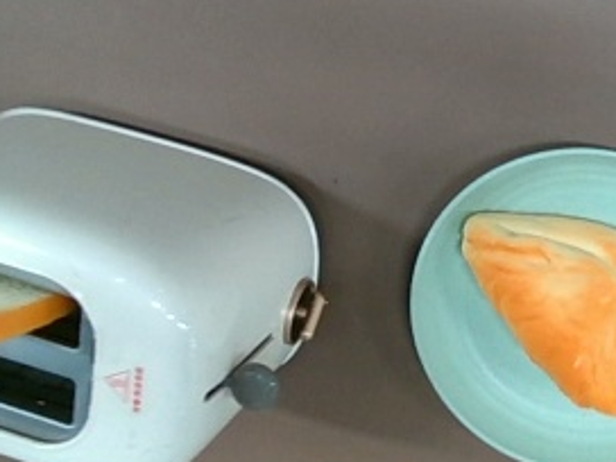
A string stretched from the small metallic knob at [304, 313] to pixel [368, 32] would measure 0.16 meters.
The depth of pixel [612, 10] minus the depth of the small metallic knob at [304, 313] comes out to -0.07 meters.
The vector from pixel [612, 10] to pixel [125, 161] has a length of 0.28 meters.
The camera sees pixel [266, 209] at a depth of 0.49 meters.
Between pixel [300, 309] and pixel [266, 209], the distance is 0.06 meters.
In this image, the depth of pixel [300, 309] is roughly 0.51 meters.
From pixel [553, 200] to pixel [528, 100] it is 0.06 meters.
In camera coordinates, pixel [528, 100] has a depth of 0.47 meters.
